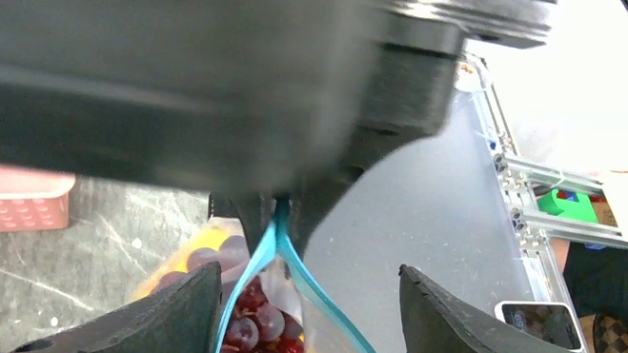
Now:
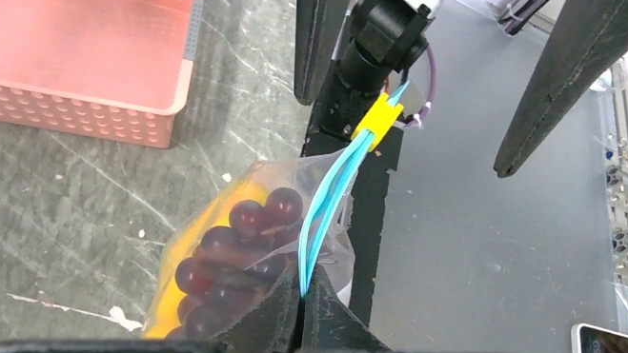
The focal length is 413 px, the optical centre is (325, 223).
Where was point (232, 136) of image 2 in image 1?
[135, 201]
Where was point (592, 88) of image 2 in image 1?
[463, 89]
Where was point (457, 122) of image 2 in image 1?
hidden
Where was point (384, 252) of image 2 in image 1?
hidden
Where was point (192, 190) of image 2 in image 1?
[102, 264]
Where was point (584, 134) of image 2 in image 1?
[468, 132]
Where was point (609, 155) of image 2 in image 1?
[493, 146]
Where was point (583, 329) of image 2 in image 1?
[504, 307]
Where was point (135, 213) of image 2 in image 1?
[43, 302]
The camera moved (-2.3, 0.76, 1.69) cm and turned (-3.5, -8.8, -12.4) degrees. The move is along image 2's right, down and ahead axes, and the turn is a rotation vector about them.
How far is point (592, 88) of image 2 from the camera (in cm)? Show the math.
Same point in image 1: (463, 89)
Lens distortion: small
Without the rotation = (463, 89) rotated by (3.5, 8.8, 12.4) degrees = (573, 93)
Parallax in x = 573 - 592 = -19 px
Pixels from centre = 573 - 325 = 248 px
Depth = (focal length * move right - pixels from centre * move ahead) / parallax = (413 * (-2.3) - 248 * 1.69) / (-19) = (-949.9 - 419.12) / (-19) = -1369.02 / (-19) = 72.1 cm
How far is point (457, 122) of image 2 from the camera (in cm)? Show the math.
Same point in image 1: hidden, so can't triangulate
Estimated depth ~ 60.0 cm
